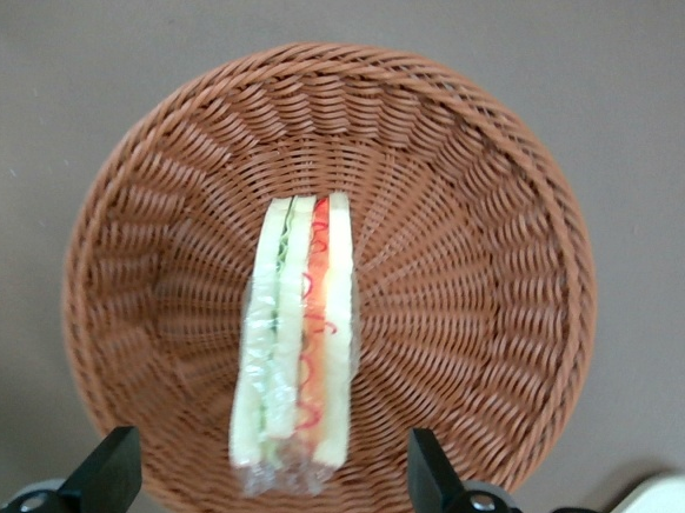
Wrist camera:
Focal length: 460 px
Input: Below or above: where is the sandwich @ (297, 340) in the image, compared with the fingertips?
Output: above
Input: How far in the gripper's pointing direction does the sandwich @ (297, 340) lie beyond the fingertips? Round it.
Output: about 5 cm
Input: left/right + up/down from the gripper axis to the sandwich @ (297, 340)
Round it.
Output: 1 cm right, then 2 cm up
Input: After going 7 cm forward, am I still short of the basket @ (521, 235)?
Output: yes
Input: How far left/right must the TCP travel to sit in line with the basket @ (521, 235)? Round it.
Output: 13 cm right
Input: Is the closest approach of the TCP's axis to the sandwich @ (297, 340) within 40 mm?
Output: yes
